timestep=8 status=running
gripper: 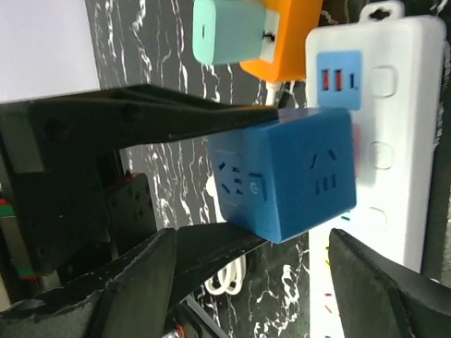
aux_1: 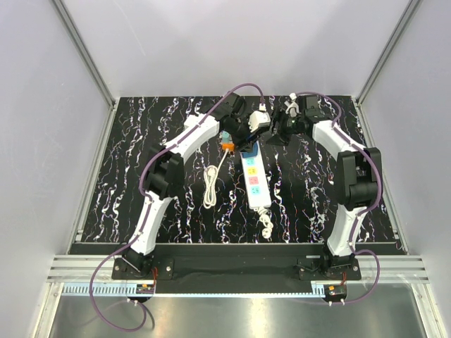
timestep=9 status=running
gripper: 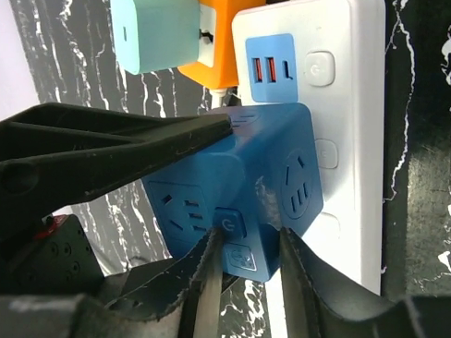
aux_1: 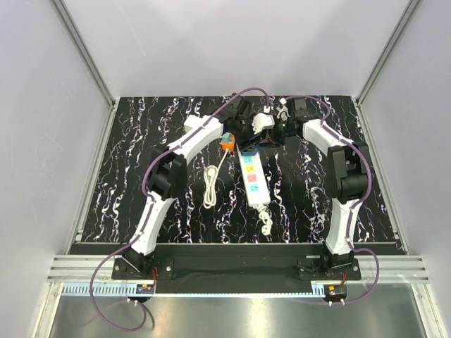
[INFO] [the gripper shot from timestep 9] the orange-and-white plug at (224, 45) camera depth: 21.3 centimeters
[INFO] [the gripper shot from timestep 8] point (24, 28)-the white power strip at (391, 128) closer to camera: the white power strip at (391, 128)
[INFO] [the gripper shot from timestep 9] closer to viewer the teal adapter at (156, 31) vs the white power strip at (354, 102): the white power strip
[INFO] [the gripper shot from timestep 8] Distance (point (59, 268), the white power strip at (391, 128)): 17.7 centimeters
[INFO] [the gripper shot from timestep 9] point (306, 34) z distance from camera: 16.5 centimeters
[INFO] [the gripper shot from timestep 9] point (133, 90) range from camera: 38.3 centimeters
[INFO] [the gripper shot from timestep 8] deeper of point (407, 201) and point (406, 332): point (407, 201)
